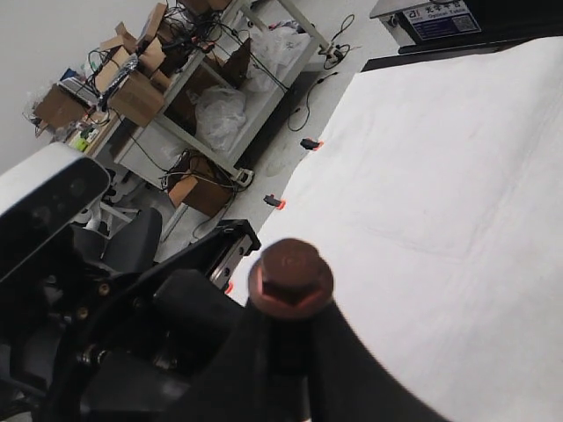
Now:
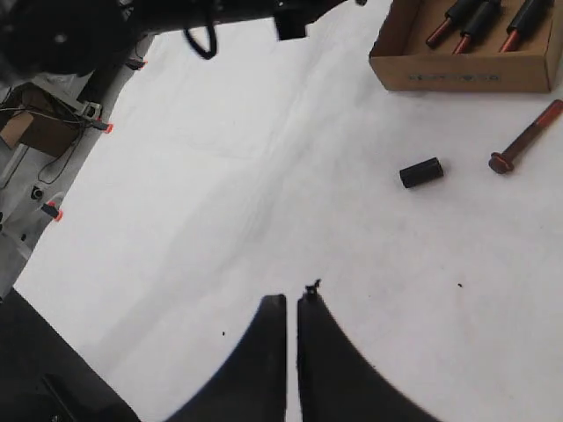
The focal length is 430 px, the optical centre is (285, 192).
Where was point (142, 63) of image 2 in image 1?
[318, 144]
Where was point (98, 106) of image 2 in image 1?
[250, 173]
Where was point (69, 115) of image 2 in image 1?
[226, 180]
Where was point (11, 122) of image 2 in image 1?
[179, 184]
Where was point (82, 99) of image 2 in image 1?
[238, 166]
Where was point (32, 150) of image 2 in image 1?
[190, 209]
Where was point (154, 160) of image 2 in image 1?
[329, 243]
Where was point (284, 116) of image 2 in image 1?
[492, 210]
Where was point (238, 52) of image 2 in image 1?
[427, 135]
